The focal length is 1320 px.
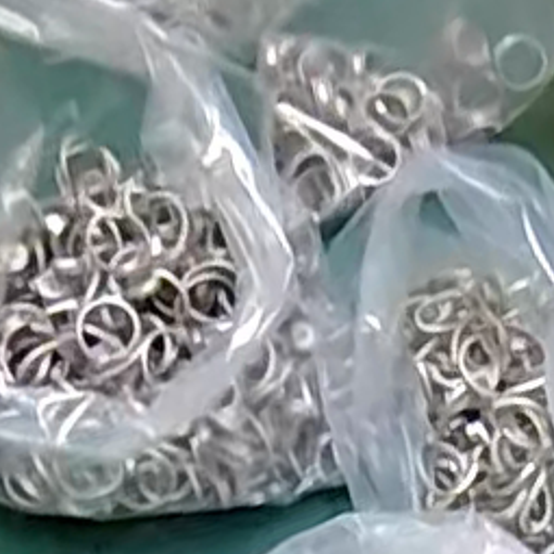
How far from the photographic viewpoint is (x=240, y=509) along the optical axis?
1.482 feet

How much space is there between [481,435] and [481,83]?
204mm

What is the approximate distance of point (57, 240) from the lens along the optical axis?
46.0cm

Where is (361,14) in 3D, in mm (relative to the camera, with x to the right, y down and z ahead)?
(41, -125, 642)

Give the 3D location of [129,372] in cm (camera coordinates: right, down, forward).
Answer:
(-4.9, 3.2, 44.4)

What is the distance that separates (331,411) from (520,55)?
222 millimetres

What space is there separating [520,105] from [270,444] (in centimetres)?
24.8

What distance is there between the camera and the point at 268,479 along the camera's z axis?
1.489 feet

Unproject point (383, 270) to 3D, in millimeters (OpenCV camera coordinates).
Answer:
(36, -2, 450)

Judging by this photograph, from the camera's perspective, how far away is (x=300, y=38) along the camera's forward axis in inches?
23.67

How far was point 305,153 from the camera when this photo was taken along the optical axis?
1.903 ft

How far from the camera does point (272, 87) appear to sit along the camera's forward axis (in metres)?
0.59

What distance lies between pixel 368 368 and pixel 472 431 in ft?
0.14

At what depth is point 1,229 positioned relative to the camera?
0.47m

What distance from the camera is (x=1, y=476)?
43.3 centimetres

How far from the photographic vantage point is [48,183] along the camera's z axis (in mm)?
477
